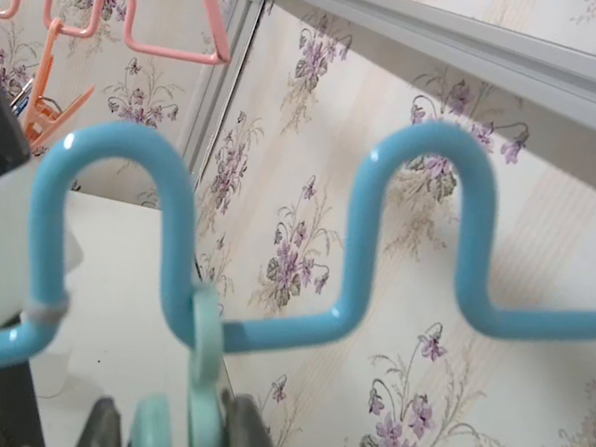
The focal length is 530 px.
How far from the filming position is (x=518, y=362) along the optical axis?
37.5 centimetres

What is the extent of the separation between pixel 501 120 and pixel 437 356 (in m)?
0.16

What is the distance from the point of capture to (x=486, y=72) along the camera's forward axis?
1.129 ft

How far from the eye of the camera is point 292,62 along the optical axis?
2.146ft

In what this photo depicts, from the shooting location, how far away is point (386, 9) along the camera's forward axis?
17.20 inches

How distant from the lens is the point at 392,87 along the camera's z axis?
498 mm

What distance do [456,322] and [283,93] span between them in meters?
0.35

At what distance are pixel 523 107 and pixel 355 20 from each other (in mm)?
157

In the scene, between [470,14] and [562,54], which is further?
[470,14]

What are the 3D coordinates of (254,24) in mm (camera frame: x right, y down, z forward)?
(-62, -271, 751)

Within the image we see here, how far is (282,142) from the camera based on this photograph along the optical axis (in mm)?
649

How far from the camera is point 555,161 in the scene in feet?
1.21

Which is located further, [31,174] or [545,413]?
[545,413]

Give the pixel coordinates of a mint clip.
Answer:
(203, 350)

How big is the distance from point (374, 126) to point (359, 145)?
0.02 m

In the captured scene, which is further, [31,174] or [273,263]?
[273,263]

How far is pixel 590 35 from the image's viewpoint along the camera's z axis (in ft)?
1.17

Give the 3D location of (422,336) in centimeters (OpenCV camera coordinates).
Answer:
(8.3, 7.1, 43.7)
